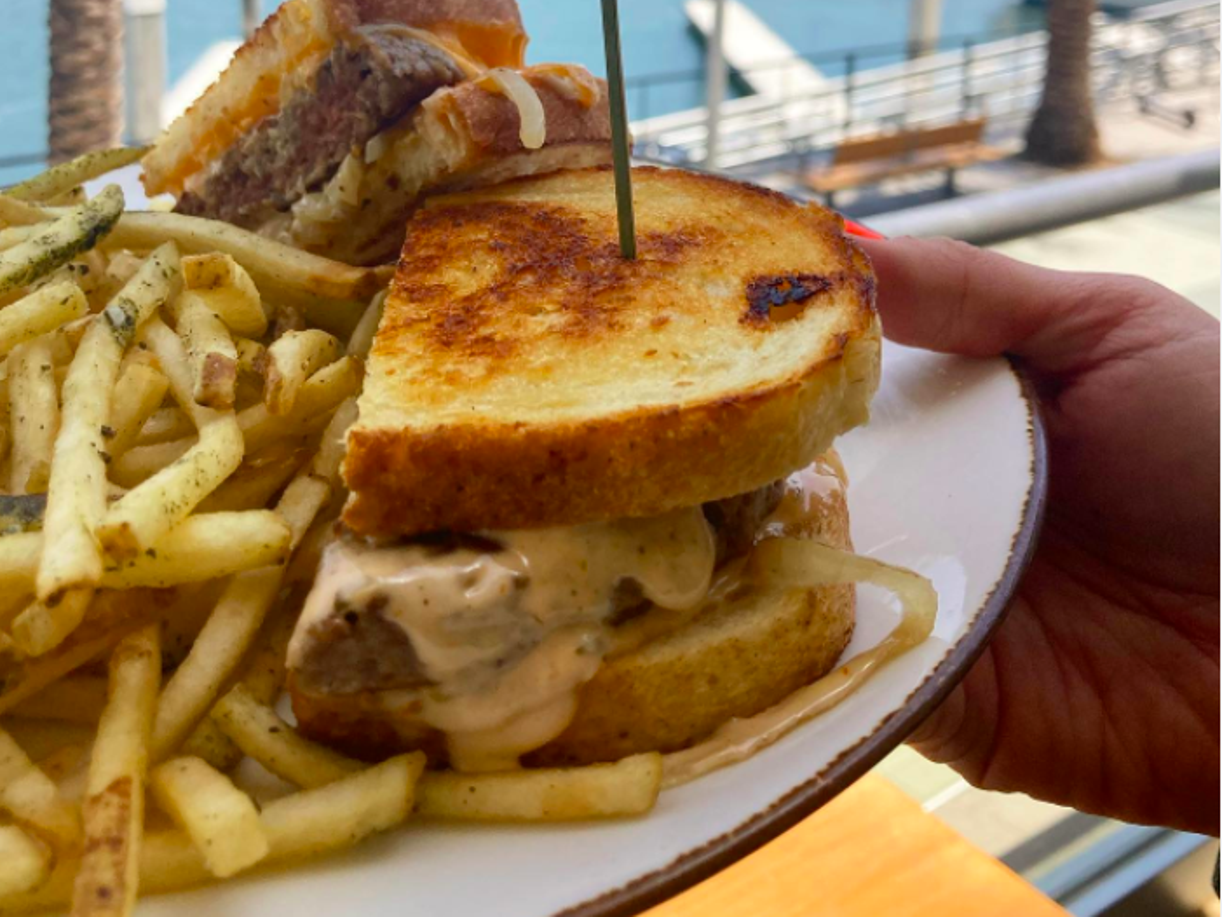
(1) I'd like the distance from the camera to the beef patty at (394, 654). Measure in meters. Answer in a sentence.
Solution: Relative to the camera, the beef patty at (394, 654) sits at a depth of 0.338 metres.
